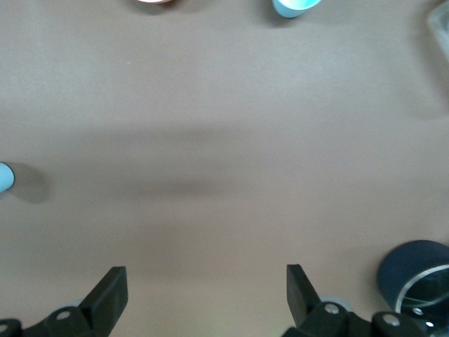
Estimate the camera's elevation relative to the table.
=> The camera is at 49.2 cm.
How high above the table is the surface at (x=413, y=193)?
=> Its height is 0.0 cm.
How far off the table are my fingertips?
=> The drop is 35.1 cm.
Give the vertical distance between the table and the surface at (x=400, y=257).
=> It's 2.8 cm up.
